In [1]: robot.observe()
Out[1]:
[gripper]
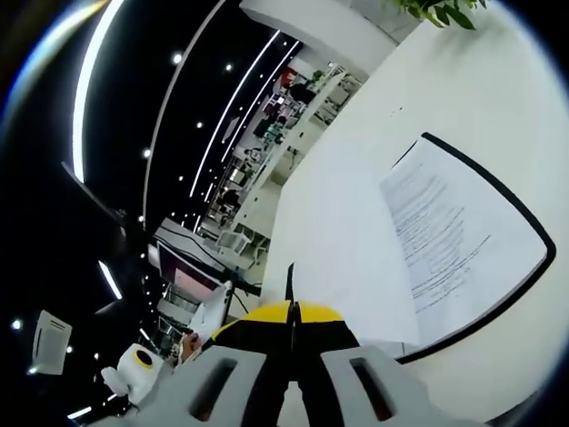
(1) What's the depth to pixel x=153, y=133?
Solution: 2.28 m
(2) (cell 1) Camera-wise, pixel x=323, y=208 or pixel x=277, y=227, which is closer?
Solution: Pixel x=323, y=208
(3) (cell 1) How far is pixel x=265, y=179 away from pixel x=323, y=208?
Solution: 2.28 m
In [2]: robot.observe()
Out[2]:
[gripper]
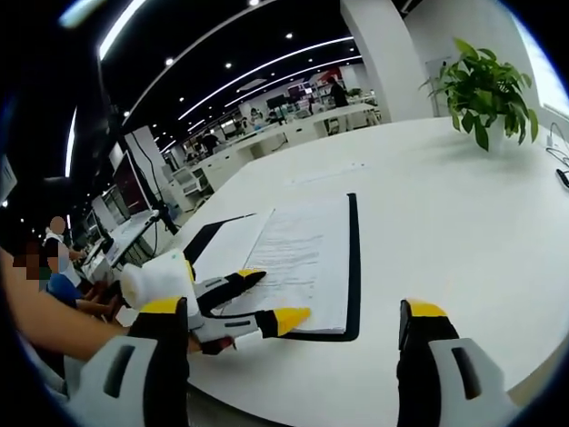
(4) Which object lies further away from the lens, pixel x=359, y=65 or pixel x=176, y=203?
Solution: Pixel x=359, y=65
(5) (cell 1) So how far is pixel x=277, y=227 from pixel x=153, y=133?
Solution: 2.77 m
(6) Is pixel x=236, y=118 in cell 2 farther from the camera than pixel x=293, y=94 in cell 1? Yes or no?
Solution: Yes
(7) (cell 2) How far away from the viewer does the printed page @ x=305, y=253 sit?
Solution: 0.30 m
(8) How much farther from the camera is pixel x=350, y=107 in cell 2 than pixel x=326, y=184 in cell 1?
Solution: 1.84 m
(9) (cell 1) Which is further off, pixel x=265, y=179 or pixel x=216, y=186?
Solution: Pixel x=216, y=186
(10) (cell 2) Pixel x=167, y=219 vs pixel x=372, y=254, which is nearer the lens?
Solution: Pixel x=372, y=254
